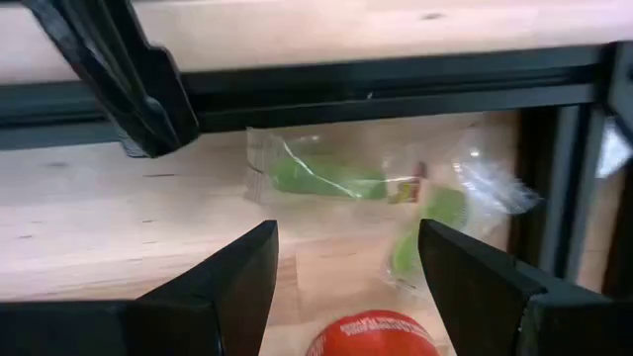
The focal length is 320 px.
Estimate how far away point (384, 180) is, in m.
0.14
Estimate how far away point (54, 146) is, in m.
0.12
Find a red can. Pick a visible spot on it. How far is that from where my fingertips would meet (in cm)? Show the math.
Where the fingertips would meet: at (353, 232), depth ≈ 10.9 cm
Red can: at (377, 332), depth ≈ 13.2 cm
Forward = object depth - fingertip depth = 13.2 - 10.9 = 2.3 cm
Right of the fingertips ≈ 1.2 cm
Down from the fingertips ≈ 4.5 cm
Distance = √(forward² + right² + down²) = √(2.3² + 1.2² + 4.5²) = 5.2 cm
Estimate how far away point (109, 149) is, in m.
0.12
